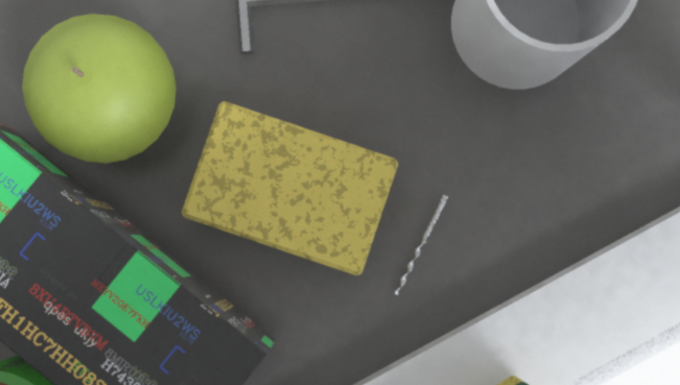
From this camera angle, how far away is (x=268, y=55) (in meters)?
0.438

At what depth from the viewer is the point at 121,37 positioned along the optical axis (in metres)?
0.379

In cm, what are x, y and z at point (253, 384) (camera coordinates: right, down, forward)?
(-4.5, 9.9, 42.5)

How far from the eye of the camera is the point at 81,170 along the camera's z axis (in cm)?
43.2

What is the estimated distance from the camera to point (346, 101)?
43.8 centimetres

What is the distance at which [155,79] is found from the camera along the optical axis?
384 millimetres

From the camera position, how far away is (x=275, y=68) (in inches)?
17.25

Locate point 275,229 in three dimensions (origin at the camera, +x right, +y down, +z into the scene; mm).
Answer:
(-31, 18, 400)

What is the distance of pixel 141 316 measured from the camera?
0.363m

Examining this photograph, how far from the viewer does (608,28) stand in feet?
1.203

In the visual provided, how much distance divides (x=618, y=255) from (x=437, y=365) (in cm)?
10.8

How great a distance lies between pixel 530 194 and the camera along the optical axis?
436 mm

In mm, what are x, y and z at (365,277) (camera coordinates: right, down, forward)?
(13, 44, 431)
